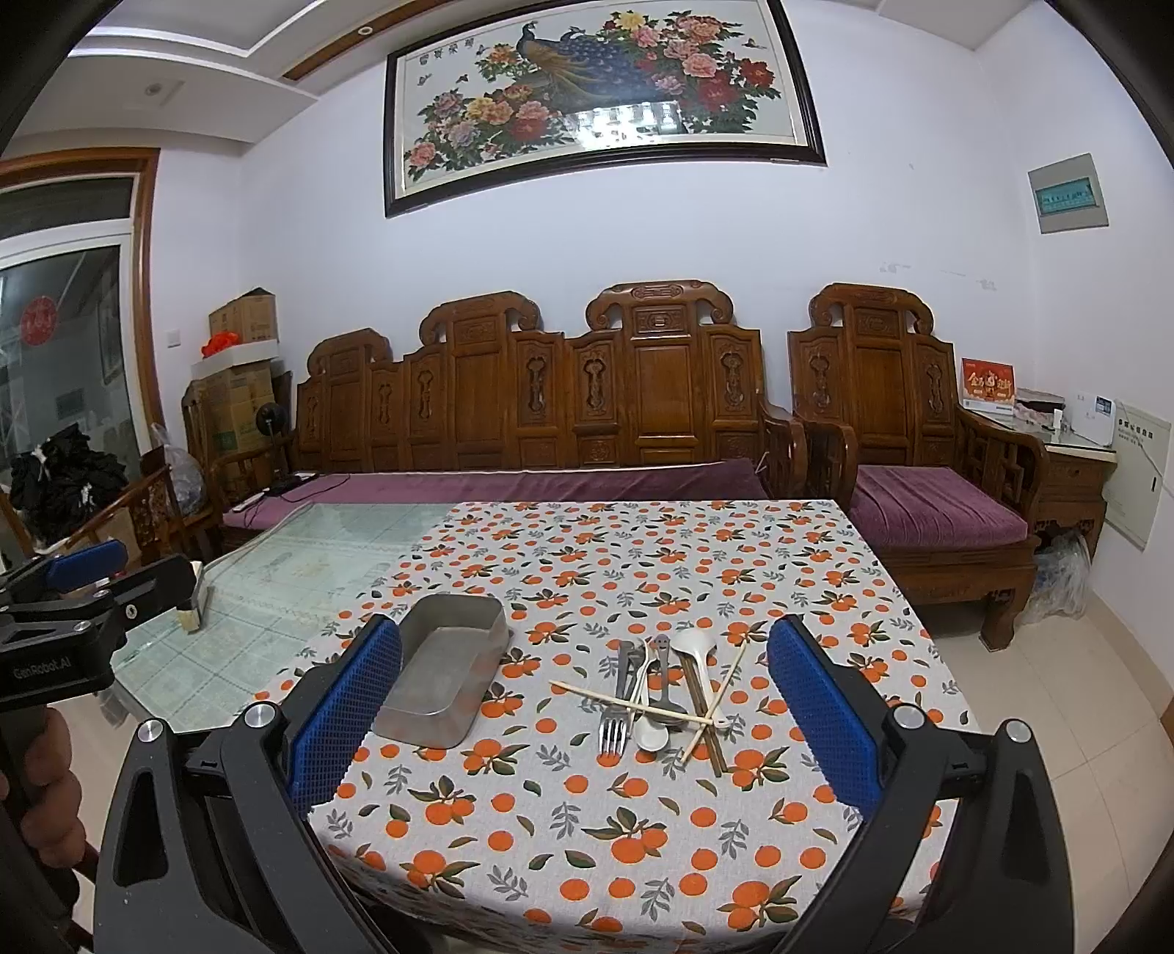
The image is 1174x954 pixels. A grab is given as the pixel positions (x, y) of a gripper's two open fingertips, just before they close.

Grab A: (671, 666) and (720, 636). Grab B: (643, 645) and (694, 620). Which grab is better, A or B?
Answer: A

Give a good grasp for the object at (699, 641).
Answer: [[679, 663], [718, 641]]

